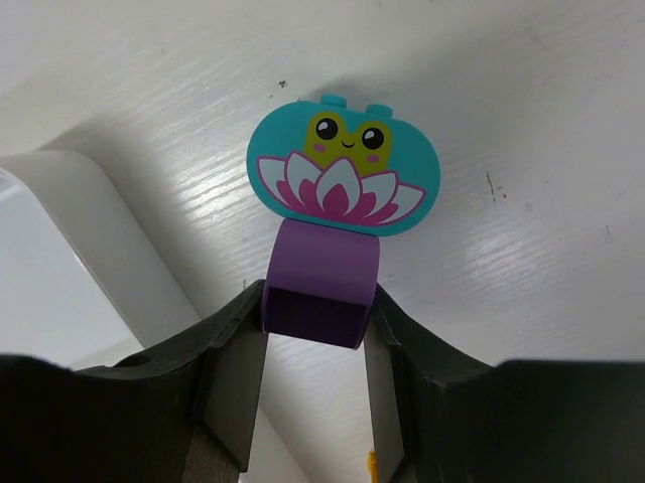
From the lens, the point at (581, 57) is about 144 millimeters away.
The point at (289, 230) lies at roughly 123 millimeters from the camera.
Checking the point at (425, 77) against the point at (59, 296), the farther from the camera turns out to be the point at (59, 296).
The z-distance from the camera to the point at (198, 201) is 168 millimeters.
